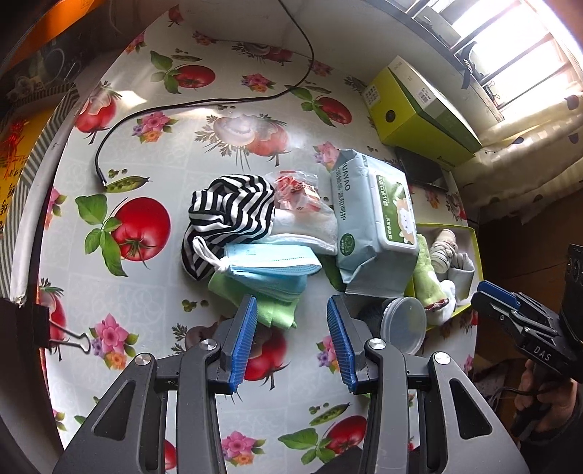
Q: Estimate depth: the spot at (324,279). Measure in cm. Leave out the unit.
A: 25.1
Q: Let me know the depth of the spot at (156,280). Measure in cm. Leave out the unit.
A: 18.6
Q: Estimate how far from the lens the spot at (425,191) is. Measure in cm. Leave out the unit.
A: 38.0
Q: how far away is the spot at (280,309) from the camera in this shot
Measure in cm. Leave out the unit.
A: 20.3
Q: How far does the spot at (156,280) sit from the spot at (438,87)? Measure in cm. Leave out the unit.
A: 65.8
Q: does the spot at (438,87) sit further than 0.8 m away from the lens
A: no
